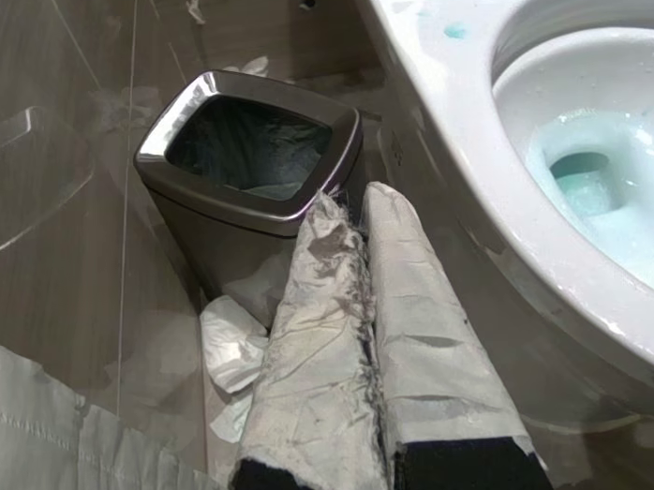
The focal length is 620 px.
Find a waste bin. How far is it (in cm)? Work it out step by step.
Pixel: (249, 145)
Edge pixels: (187, 258), (310, 92)
Size in the image = sqrt((310 - 187)^2 + (258 - 92)^2) = 207 px
Physical size ≈ 23.6 cm
Depth = focal length * physical size / size in the image = 620 * 23.6 / 207 = 70.7 cm
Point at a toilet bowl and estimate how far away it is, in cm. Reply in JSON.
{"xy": [641, 124], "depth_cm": 58.7}
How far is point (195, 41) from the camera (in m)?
1.054
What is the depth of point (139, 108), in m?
0.778
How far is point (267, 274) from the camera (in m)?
0.686
